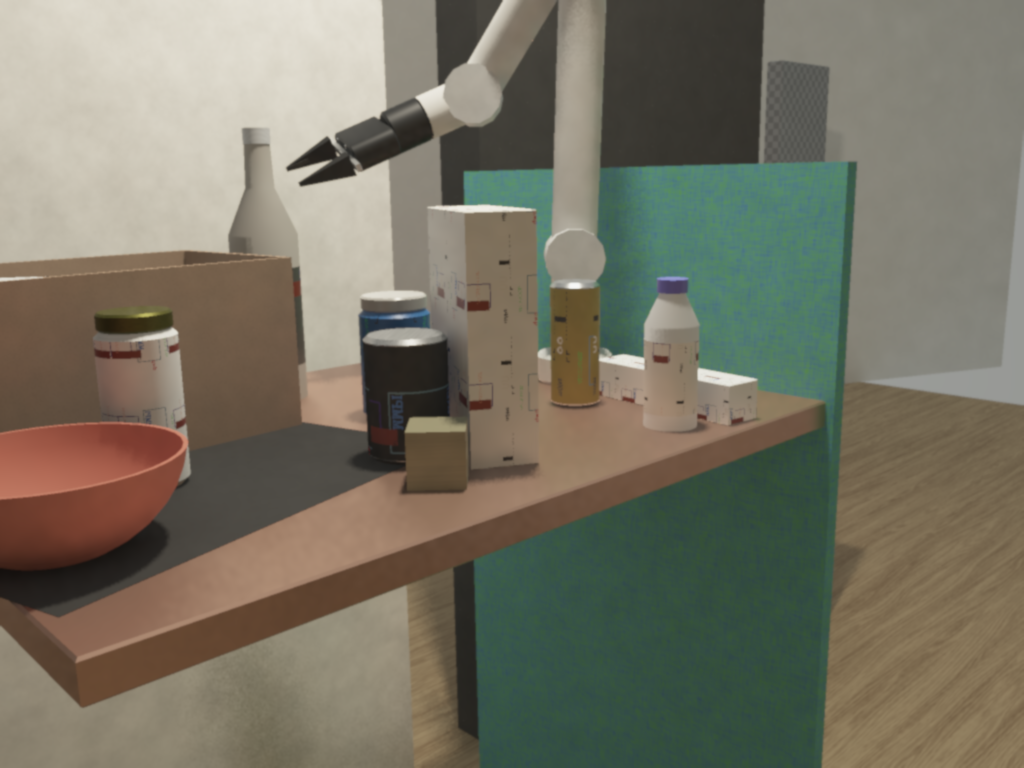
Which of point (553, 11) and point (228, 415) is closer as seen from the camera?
point (228, 415)

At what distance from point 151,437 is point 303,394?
14.96 inches

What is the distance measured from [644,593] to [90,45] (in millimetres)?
1009

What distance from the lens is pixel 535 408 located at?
81.2 cm

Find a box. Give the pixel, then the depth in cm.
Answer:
(489,326), 78.7 cm

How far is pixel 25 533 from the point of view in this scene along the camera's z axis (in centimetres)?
56.4

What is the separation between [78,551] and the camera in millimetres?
595

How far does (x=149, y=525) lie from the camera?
2.258 ft

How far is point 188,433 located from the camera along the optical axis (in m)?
0.876

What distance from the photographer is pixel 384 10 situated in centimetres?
395.5

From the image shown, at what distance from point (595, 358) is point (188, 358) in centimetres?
41.2

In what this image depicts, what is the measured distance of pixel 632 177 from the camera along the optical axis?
1.173m

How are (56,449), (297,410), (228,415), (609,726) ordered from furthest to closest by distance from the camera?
(609,726)
(297,410)
(228,415)
(56,449)

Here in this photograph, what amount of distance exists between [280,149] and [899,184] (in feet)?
14.470

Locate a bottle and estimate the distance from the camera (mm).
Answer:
(671,359), 905 mm

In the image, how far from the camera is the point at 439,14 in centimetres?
166.9

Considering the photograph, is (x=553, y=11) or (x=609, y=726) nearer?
(x=609, y=726)

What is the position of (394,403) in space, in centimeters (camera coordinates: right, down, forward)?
(-10.0, 1.7, 81.0)

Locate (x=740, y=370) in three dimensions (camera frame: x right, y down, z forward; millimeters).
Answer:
(266, -16, 1104)
